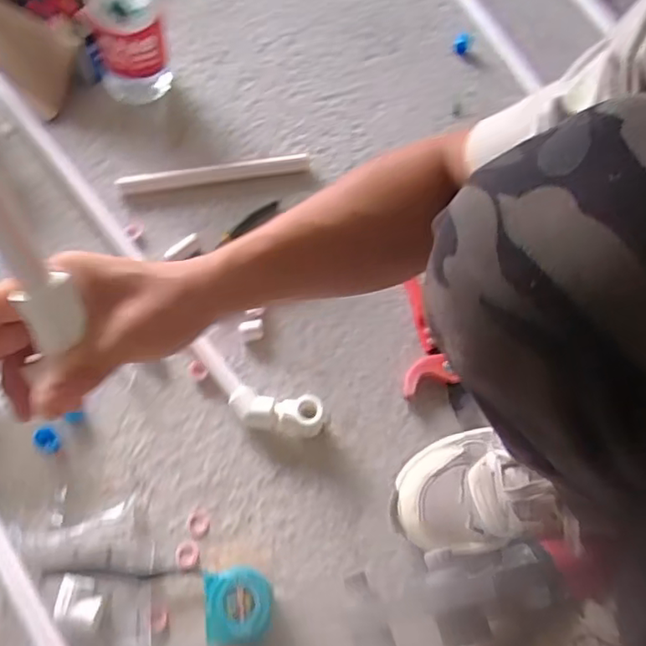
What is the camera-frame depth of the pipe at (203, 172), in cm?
74.4
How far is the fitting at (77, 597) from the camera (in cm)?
53.4
